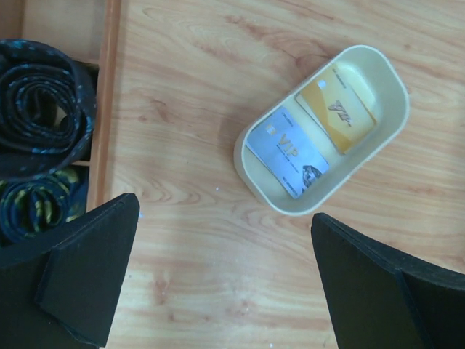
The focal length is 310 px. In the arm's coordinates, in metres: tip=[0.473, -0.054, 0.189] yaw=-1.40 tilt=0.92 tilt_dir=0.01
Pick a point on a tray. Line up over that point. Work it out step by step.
Tray: at (387, 80)
Where the gripper would land: (185, 200)
Error right in the image ≈ 0.207 m
Error up in the image ≈ 0.132 m
Image right, in the arm's axes = (cos(yaw), sin(yaw)) = (cos(-1.40), sin(-1.40)) = (0.170, -0.985)
Image up, in the arm's axes = (-sin(yaw), cos(yaw)) = (0.985, 0.170)
Move = error right × image right + error up × image up = 0.207 × (0.170, -0.985) + 0.132 × (0.985, 0.170) = (0.165, -0.181) m
Target = tip + move = (0.473, -0.054) + (0.165, -0.181) = (0.638, -0.235) m
Distance to move = √(0.165² + (-0.181)²) = 0.245 m
Lined up to begin with (within 0.02 m)? 0.245 ≥ 0.02, so no
